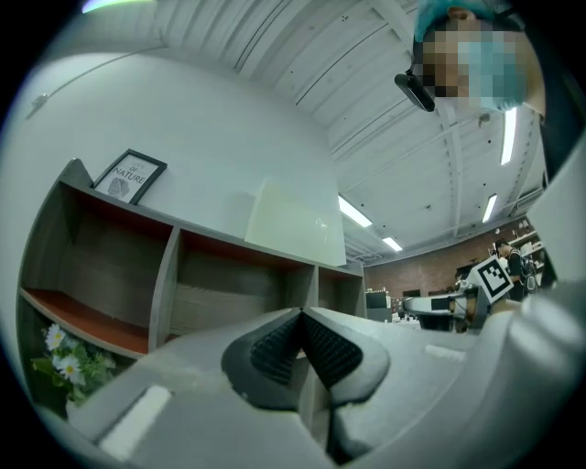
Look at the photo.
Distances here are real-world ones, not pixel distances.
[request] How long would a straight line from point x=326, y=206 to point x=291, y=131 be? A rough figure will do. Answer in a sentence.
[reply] It's about 23 inches.
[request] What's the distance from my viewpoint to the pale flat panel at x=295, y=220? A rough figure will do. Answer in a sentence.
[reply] The depth is 21 inches.
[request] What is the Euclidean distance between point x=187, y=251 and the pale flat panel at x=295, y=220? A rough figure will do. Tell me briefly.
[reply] Best guess: 15 inches.
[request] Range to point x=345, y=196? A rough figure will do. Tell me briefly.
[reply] 91 inches or so.
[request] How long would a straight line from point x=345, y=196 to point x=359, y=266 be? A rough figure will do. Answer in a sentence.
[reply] It comes to 82 inches.
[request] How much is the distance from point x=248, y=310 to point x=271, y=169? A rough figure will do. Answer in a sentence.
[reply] I'd say 21 inches.
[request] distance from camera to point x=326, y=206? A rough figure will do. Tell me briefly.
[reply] 29 inches.
